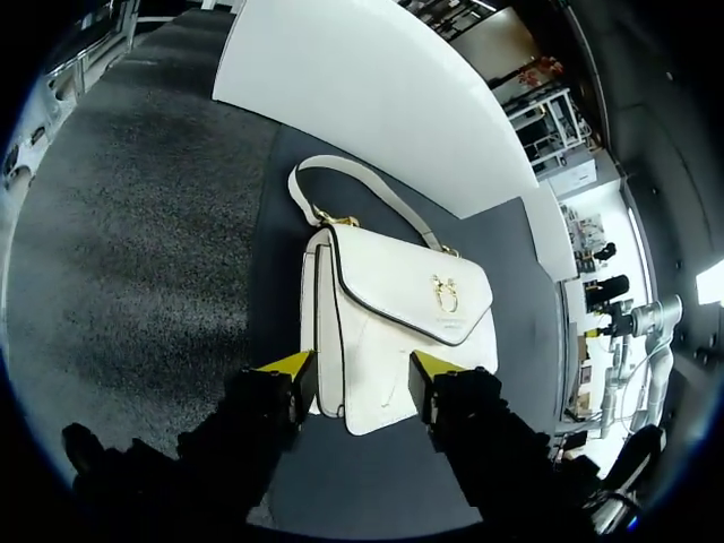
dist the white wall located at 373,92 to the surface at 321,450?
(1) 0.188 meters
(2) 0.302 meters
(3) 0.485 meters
2
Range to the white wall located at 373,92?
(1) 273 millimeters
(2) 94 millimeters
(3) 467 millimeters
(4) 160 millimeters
4
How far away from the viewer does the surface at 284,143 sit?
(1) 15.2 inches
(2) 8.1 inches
2
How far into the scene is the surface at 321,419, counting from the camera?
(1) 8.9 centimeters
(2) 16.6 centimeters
2
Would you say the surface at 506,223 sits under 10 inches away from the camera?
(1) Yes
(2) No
2
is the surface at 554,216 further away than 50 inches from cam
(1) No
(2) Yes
1
